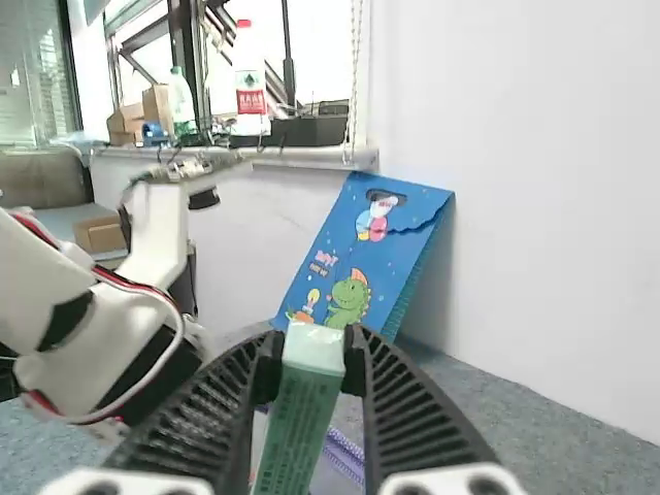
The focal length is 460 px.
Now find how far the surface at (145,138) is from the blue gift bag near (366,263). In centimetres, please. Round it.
116 centimetres
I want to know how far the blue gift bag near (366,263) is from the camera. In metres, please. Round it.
0.60 metres
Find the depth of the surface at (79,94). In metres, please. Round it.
2.46 metres
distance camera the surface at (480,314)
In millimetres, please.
556 millimetres
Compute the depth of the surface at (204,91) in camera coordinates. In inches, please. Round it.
62 inches
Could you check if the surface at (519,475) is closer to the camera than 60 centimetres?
Yes
